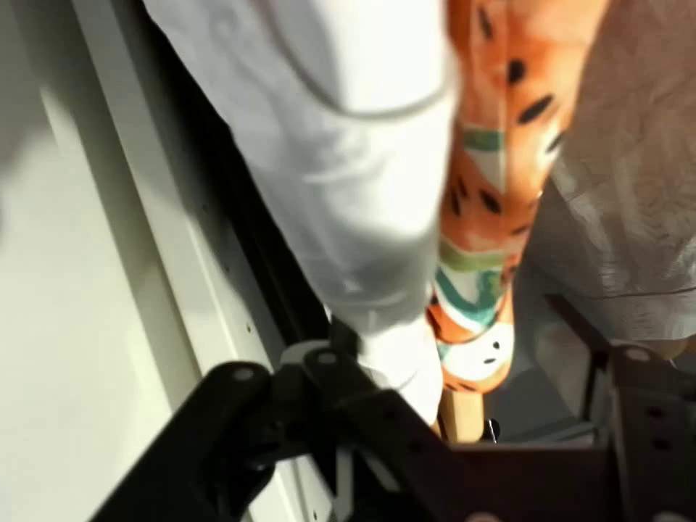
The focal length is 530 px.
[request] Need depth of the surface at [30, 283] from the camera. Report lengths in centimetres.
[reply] 17.1 centimetres.
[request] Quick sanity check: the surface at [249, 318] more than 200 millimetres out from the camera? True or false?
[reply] true
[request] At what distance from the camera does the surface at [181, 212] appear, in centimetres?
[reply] Maybe 23.8 centimetres.
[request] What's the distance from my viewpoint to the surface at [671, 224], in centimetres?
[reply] The surface at [671, 224] sits about 39.8 centimetres away.
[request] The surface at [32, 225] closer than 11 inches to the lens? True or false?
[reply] true
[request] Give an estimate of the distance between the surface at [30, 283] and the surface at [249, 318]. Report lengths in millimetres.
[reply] Looks like 111 millimetres.
